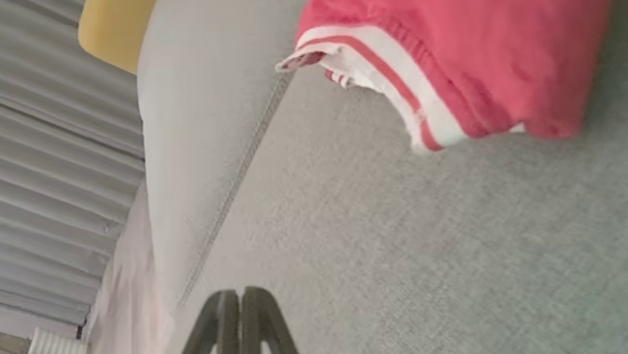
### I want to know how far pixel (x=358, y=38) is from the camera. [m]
about 0.223 metres

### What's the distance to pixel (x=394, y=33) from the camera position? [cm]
about 21.0 centimetres

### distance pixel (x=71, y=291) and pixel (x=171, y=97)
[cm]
about 337.1 centimetres

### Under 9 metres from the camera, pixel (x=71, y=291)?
yes

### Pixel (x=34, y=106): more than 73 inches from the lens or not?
yes

